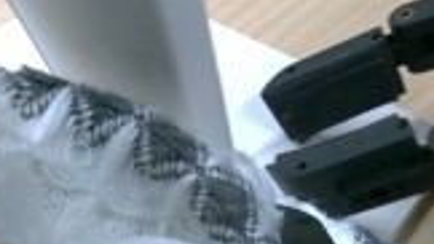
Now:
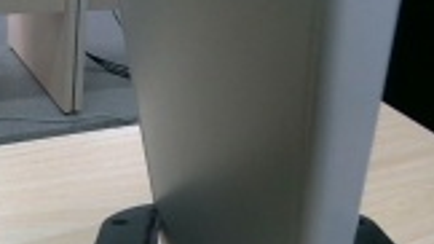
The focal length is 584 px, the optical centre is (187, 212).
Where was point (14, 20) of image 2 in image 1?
out of view
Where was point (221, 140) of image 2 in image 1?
moved
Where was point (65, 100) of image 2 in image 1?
out of view
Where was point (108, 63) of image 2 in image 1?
out of view
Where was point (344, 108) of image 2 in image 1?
moved
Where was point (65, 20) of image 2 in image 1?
out of view
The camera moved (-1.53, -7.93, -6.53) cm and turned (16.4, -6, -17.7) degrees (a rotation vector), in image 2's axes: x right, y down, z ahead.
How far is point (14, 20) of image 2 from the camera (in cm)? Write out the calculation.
Match in image 1: out of view, so can't triangulate
Depth by eye ≈ 215.0 cm
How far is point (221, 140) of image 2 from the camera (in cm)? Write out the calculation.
Match in image 1: it moved, so can't triangulate
Depth by eye ≈ 7.8 cm
